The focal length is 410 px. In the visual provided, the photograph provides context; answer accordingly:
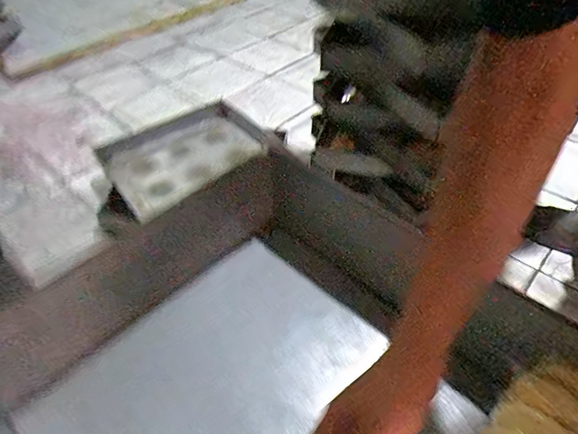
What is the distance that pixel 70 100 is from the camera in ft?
5.576

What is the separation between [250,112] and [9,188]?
766mm

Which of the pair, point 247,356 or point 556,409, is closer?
point 556,409

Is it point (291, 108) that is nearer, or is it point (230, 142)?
point (230, 142)

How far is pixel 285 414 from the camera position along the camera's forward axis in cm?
57.5

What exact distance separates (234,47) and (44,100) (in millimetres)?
854

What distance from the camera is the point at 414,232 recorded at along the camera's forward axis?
0.875m

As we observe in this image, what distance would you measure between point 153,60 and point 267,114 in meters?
0.666

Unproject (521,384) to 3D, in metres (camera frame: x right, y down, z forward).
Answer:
(0.281, 0.202, 0.493)

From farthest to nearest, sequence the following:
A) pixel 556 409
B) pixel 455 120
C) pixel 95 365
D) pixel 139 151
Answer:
pixel 139 151 → pixel 455 120 → pixel 95 365 → pixel 556 409

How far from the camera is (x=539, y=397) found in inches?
18.91

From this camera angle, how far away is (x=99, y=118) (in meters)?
1.530

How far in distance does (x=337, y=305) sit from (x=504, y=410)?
277 mm

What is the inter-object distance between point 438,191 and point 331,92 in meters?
0.322

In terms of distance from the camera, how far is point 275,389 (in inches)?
23.64

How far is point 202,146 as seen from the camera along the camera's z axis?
1.311 m

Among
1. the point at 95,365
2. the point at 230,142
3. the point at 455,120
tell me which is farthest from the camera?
the point at 230,142

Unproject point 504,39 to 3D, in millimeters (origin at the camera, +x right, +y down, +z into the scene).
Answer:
(369, -304, 699)

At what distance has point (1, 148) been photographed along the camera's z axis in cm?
130.2

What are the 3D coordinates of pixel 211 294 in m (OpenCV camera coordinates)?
(-0.134, 0.133, 0.704)

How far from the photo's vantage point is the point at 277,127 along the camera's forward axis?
1.466 m

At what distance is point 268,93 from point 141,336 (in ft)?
3.992

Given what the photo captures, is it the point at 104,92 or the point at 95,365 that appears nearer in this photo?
the point at 95,365
